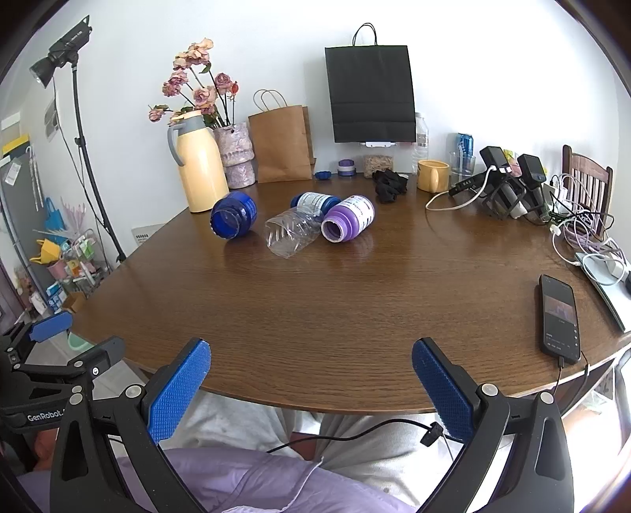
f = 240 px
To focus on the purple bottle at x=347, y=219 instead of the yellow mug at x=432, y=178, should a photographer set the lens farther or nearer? nearer
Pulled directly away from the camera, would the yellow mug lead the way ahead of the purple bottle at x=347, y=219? yes
